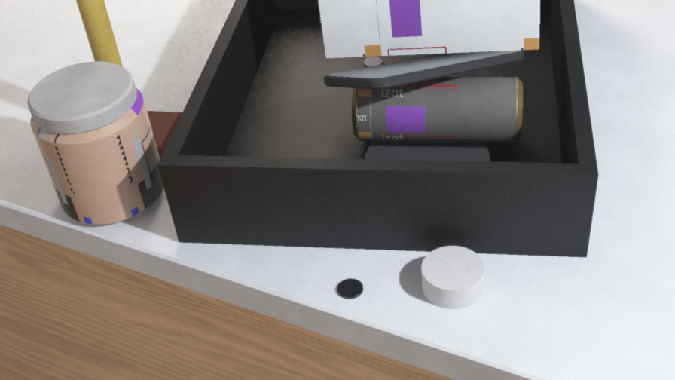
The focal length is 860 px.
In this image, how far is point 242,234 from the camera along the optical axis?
640mm

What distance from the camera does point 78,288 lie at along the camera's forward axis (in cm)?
163.4

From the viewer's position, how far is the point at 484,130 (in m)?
0.676

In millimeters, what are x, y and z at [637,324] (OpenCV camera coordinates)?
(194, 87, 558)

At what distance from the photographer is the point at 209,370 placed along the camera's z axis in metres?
1.457

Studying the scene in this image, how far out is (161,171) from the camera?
0.611m

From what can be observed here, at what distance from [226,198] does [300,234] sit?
6.0 cm

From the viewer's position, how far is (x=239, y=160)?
604mm

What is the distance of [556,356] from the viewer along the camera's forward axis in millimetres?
544

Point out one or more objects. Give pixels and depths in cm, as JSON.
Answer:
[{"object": "cap", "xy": [453, 277], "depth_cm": 57.9}, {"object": "phone", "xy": [419, 69], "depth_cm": 64.6}, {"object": "coin", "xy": [372, 61], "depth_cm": 82.1}]

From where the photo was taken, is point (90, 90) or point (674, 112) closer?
point (90, 90)

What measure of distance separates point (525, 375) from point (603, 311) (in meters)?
0.075

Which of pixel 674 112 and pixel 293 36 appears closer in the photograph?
pixel 674 112

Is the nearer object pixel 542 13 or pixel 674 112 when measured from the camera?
pixel 674 112

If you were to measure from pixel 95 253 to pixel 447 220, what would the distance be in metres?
0.285

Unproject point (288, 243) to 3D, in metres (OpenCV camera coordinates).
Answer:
(-0.036, 0.039, 0.640)

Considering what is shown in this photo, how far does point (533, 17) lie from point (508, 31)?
0.022 meters

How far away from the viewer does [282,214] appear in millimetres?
622
